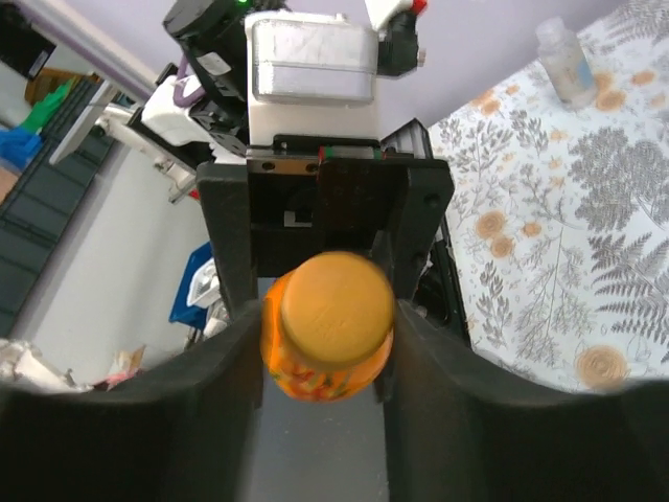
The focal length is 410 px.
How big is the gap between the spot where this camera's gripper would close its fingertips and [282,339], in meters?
0.022

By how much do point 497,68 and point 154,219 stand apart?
2.444 metres

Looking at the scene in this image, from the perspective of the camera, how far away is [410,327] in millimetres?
112

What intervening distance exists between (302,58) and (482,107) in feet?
1.948

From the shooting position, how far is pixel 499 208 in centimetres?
52.7

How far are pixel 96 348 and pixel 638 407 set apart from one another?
2.405 m

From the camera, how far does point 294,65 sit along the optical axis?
132 millimetres

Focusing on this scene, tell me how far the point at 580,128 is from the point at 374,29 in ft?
1.554

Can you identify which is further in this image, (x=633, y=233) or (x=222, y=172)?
(x=633, y=233)

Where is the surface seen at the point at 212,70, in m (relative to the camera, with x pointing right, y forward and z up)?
(-0.069, 0.230, 0.104)

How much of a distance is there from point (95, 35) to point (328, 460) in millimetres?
701

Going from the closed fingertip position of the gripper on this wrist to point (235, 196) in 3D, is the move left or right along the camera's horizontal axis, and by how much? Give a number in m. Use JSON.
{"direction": "left", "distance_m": 0.040}

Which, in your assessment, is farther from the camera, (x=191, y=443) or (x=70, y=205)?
(x=70, y=205)

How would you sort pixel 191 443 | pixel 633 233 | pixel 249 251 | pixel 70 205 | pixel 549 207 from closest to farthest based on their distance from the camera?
pixel 191 443
pixel 249 251
pixel 633 233
pixel 549 207
pixel 70 205

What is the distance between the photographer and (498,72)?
2.174 ft

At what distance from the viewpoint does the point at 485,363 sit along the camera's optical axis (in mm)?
88

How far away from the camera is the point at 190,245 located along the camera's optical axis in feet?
9.203

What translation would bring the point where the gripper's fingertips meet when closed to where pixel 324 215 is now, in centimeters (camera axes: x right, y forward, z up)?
(-0.4, 6.2, 3.9)

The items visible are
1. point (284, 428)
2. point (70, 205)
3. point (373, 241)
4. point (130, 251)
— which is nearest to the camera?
point (373, 241)

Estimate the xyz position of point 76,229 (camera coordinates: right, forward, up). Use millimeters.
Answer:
(-1404, 2214, 142)

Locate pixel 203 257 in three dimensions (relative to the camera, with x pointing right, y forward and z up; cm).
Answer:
(-62.3, 194.4, -1.0)

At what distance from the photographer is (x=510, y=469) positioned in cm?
5.4

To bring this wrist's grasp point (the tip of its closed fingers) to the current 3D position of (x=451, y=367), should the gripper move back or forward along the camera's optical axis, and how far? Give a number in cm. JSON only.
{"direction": "back", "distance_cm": 6.5}

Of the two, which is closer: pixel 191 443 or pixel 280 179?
pixel 191 443

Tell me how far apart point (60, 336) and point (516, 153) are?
2.160m

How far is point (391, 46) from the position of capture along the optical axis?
0.143 m

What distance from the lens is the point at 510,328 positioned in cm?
44.0
